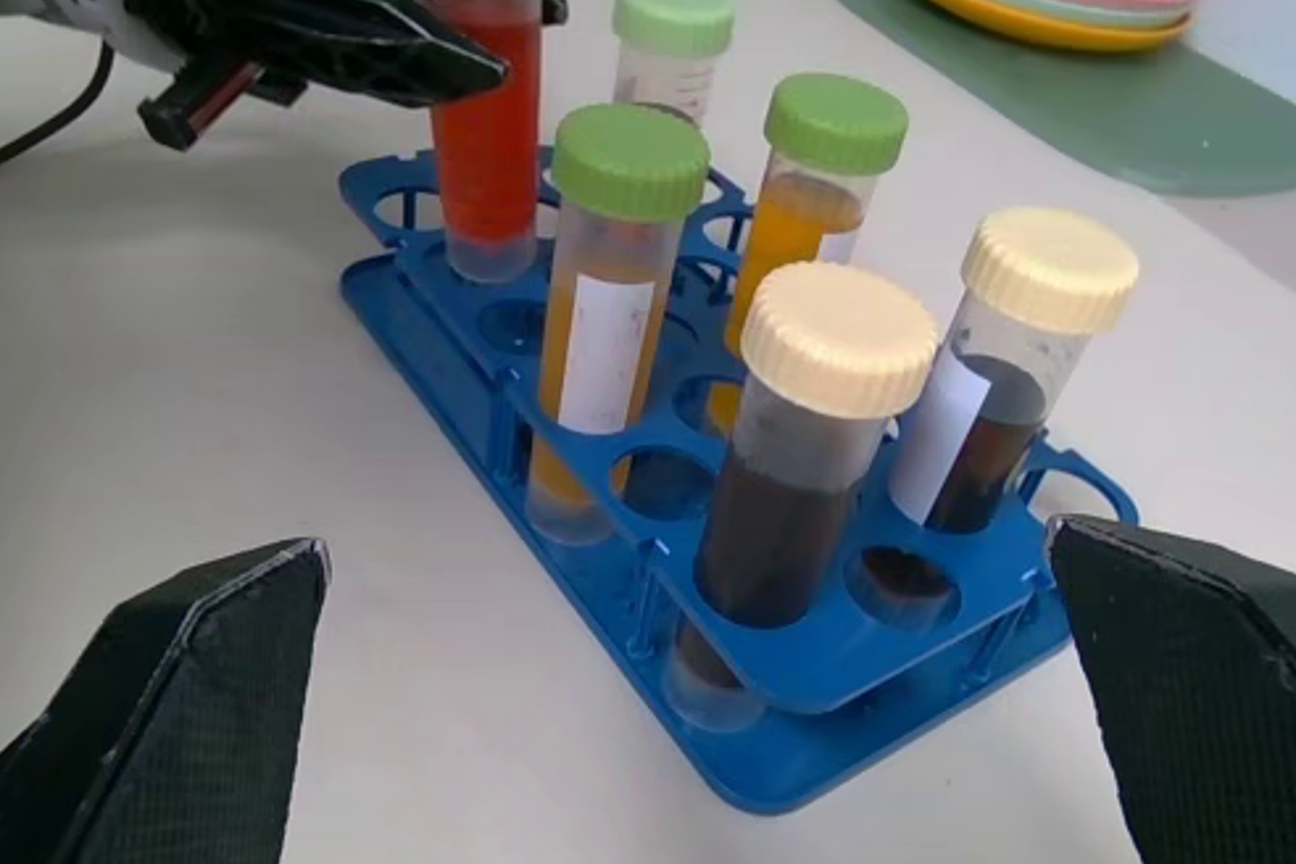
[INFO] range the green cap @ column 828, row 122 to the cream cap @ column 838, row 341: 93 mm.
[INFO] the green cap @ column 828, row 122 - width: 33 mm.
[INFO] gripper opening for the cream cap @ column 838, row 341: 33 mm.
